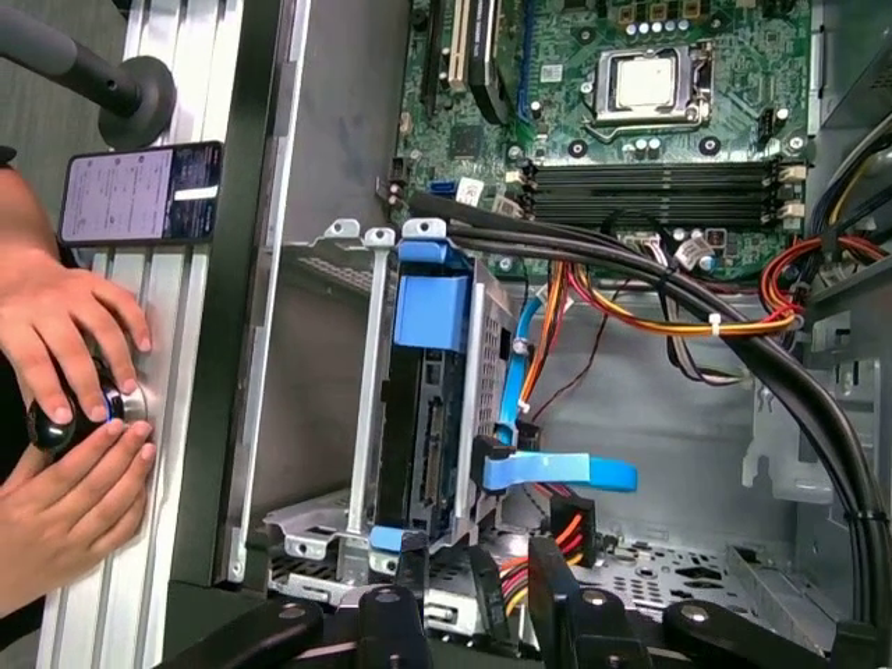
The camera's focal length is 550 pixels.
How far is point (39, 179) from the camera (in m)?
1.501
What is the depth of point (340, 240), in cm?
22.2
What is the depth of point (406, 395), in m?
0.207
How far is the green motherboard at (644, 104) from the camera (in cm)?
33.2
